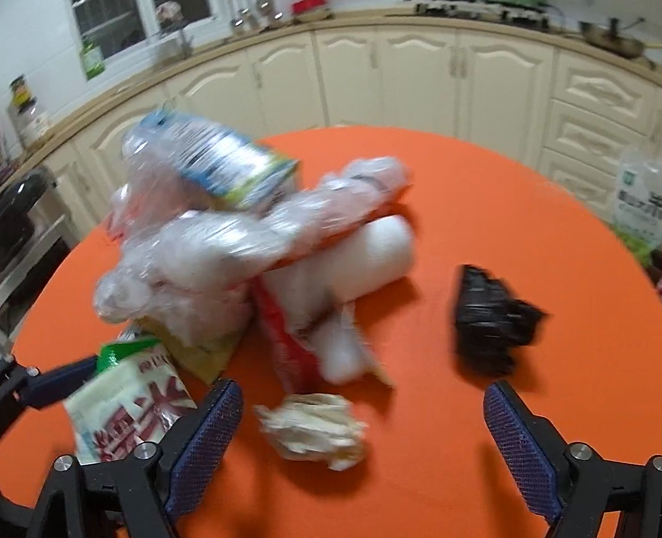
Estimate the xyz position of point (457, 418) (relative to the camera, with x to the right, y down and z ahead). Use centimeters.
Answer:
(5.3, 6.3, 11.9)

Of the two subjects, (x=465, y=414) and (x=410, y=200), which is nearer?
(x=465, y=414)

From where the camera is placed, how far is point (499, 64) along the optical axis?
95.2 centimetres

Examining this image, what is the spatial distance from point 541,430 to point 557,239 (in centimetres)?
16.2

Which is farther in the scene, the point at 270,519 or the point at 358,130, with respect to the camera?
the point at 358,130

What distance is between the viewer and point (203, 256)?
0.318 feet

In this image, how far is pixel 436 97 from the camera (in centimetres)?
125.0

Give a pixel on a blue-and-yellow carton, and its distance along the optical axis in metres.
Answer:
[227,166], 0.139 metres

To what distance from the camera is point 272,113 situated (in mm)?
1452

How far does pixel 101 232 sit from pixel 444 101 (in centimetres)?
138.8

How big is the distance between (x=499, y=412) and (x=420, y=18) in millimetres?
1476

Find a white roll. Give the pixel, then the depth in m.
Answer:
[364, 256], 0.151 m

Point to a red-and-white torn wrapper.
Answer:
(301, 324)

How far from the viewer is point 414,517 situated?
93mm

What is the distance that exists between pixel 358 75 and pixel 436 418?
166.1 cm

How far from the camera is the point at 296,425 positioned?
10.4 centimetres

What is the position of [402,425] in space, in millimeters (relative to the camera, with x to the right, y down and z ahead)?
(29, 65, 121)

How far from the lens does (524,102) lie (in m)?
0.987

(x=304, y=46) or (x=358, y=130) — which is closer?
(x=358, y=130)

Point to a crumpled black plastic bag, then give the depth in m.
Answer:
[491, 319], 0.121 m

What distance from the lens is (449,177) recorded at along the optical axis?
24.5 cm

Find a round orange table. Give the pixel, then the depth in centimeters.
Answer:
[417, 509], 9.5 centimeters
